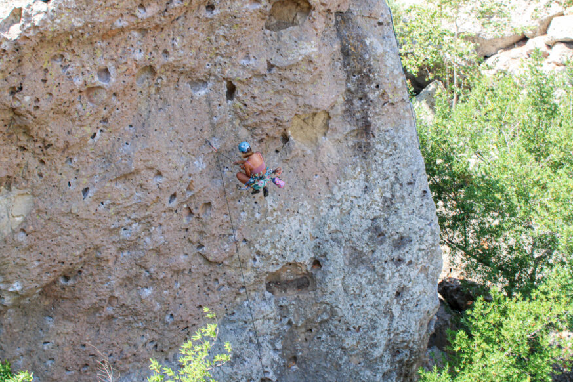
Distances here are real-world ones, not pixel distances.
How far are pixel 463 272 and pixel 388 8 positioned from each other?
602 centimetres

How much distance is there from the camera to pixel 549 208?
8.41 m

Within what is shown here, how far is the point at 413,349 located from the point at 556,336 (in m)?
3.17

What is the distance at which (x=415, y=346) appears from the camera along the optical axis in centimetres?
734

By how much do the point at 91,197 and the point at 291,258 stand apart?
2.49 meters

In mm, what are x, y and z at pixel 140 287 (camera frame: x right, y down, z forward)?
(-1614, 1072, 5721)

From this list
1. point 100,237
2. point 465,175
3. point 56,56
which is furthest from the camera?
point 465,175

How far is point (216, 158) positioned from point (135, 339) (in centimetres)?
227

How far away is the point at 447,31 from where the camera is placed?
13.6 metres

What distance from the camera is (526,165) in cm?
877

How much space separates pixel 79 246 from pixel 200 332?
5.71 ft

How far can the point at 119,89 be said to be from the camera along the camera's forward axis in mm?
4871

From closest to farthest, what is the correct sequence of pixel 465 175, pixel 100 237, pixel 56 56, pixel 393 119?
pixel 56 56
pixel 100 237
pixel 393 119
pixel 465 175

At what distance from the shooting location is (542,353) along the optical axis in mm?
7490

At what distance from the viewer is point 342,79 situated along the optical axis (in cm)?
622

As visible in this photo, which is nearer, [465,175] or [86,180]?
[86,180]

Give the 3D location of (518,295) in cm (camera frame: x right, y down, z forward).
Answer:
(343, 154, 762)

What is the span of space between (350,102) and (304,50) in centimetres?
105

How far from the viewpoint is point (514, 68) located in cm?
1520

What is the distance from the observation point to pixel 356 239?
669 cm

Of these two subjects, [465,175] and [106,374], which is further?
[465,175]

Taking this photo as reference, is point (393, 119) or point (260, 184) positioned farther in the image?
point (393, 119)

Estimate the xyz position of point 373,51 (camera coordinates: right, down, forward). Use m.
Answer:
(1.07, -1.70, 6.24)
